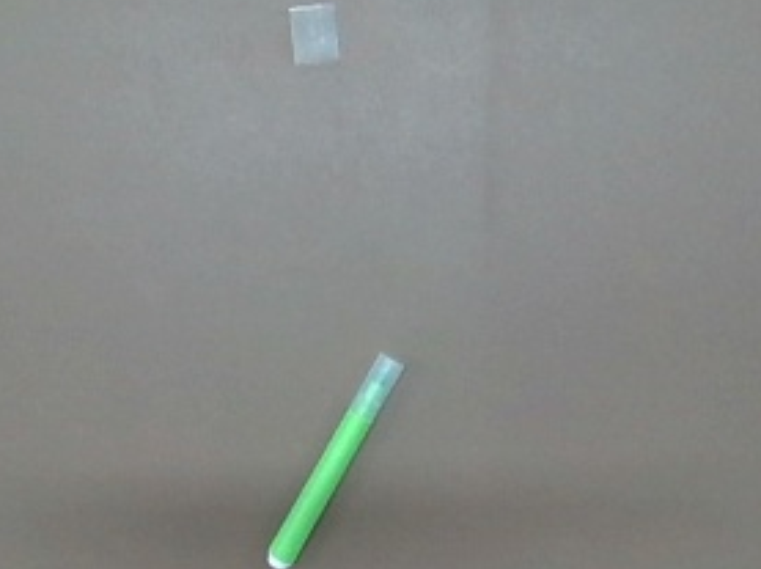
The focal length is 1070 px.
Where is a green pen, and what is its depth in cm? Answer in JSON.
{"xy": [314, 496], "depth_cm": 58.5}
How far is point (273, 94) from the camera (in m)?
0.564
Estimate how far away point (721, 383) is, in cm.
57.9
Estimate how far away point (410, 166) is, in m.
0.568
